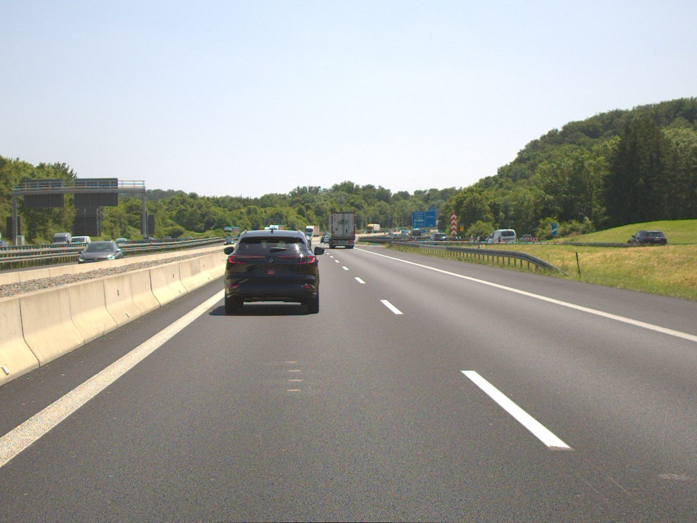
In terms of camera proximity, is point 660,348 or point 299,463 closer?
point 299,463

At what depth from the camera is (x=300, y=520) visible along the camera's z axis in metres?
7.95

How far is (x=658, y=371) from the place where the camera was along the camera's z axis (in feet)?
54.8

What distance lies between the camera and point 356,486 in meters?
9.06

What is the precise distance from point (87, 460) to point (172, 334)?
12.2 metres

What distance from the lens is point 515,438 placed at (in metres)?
11.2

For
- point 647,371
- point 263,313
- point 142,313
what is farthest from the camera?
point 263,313

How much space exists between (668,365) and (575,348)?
8.37 feet

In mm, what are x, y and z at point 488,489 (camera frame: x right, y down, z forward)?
(833, 1342, 8877)

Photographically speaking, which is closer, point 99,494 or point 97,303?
point 99,494

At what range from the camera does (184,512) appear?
8.19 metres

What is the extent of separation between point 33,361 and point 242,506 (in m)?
8.39

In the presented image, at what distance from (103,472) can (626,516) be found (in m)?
3.32

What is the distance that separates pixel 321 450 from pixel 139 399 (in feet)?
12.4

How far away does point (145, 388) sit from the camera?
14.7 meters

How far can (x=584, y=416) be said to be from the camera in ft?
40.9

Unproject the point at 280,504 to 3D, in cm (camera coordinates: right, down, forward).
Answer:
(-38, 136, 840)

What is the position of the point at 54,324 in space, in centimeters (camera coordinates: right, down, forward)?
(-357, 75, 1804)

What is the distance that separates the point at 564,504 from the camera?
8.50 meters

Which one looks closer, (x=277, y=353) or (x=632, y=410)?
(x=632, y=410)

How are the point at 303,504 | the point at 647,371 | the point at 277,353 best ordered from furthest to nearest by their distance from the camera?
the point at 277,353 > the point at 647,371 > the point at 303,504

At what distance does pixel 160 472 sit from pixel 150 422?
101 inches

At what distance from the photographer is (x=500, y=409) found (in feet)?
42.9
